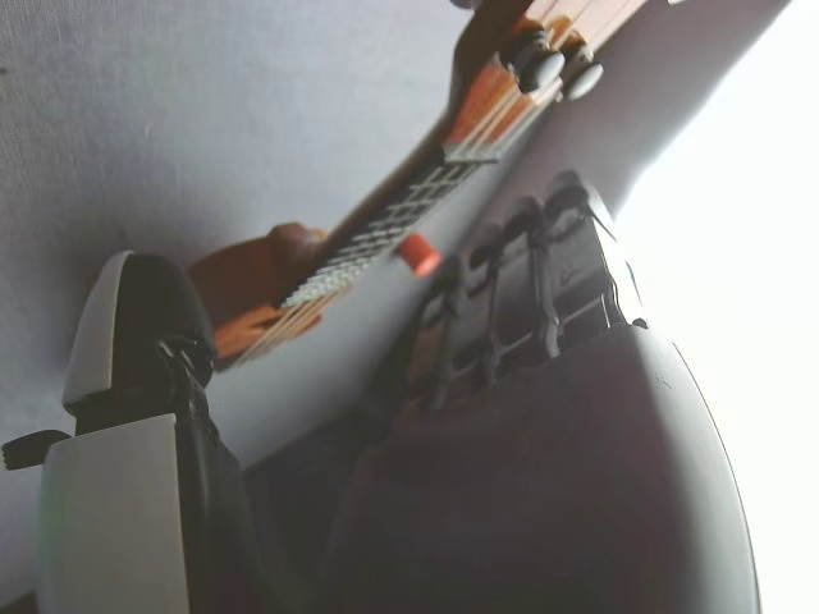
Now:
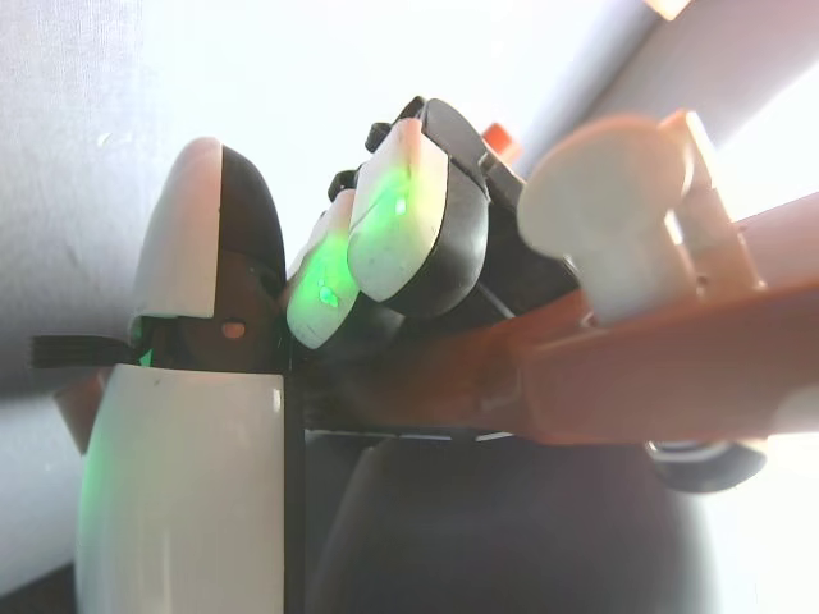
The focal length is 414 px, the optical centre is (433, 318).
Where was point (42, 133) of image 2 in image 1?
[103, 128]
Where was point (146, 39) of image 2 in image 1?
[183, 43]
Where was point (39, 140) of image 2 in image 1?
[100, 134]
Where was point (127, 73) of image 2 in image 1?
[169, 73]
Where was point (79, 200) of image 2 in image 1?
[131, 185]
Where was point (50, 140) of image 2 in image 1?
[109, 134]
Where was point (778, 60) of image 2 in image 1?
[738, 19]
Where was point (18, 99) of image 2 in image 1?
[85, 100]
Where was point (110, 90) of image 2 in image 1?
[156, 88]
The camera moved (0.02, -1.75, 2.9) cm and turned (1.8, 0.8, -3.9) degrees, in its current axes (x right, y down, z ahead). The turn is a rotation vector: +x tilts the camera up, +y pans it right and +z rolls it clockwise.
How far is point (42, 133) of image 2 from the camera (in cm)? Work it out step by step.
Same point in image 1: (103, 128)
Lens distortion: too large to triangulate
Depth by eye ≈ 12.8 cm
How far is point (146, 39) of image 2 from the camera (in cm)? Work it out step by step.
Same point in image 1: (183, 43)
Lens distortion: small
Corrected for the turn = (183, 43) rotated by (-1.8, -0.8, 3.9) degrees = (199, 43)
Parallax in x = 199 - 146 = 53 px
Pixels from centre = 199 - 433 = -234 px
Depth = (focal length × move right - pixels from centre × move ahead) / parallax = (414 × 0.02 - (-234) × 2.9) / 53 = (8.28 - (-678.6)) / 53 = 686.88 / 53 = 13.0 cm
